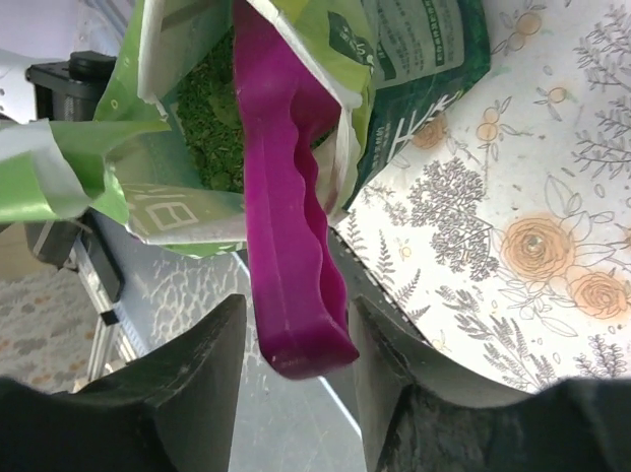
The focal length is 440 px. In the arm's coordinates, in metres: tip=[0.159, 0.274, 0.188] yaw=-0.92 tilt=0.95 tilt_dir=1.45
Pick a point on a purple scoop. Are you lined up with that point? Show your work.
Purple scoop: at (288, 107)
Going straight down, the gripper lands at: (508, 222)
Gap right in the image ≈ -0.009 m
Gap up in the image ≈ 0.064 m
Image right, in the arm's axes = (cos(yaw), sin(yaw)) = (cos(-0.92), sin(-0.92)) = (0.606, -0.796)
Image up, in the arm's axes = (-sin(yaw), cos(yaw)) = (0.796, 0.606)
Move = gap right * image right + gap up * image up = -0.009 * (0.606, -0.796) + 0.064 * (0.796, 0.606) = (0.045, 0.046) m
Target = tip + move = (0.159, 0.274) + (0.045, 0.046) = (0.204, 0.320) m
Distance to move = sqrt(0.045^2 + 0.046^2) = 0.064 m
Lined up (within 0.02 m)? 0.064 >= 0.02, so no
